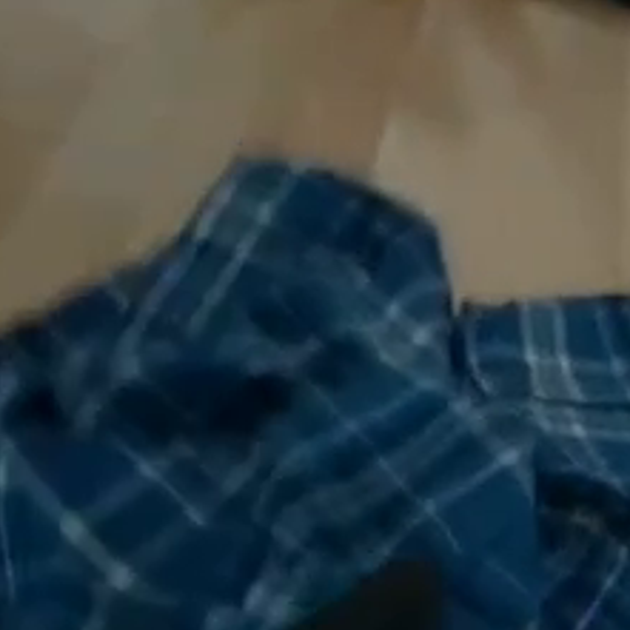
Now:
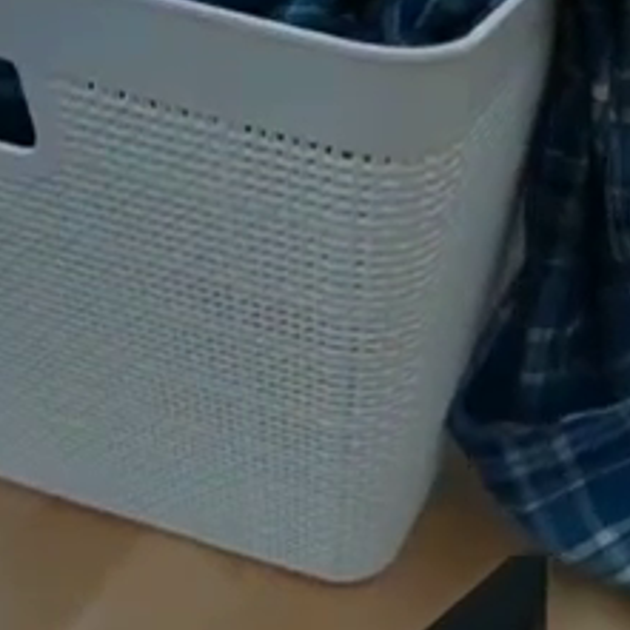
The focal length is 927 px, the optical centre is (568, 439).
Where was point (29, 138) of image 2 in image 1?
out of view
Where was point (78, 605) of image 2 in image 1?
out of view
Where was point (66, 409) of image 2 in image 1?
out of view
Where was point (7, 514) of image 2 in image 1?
out of view
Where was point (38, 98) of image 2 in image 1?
out of view
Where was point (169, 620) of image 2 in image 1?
out of view
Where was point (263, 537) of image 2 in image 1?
out of view
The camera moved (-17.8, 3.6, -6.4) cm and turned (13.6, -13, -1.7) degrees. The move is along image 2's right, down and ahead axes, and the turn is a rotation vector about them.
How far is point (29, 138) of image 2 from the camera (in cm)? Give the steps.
Same point in image 1: out of view, so can't triangulate
Depth by eye ≈ 24.7 cm
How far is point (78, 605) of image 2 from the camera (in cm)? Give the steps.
Same point in image 1: out of view, so can't triangulate
Depth by eye ≈ 33.3 cm
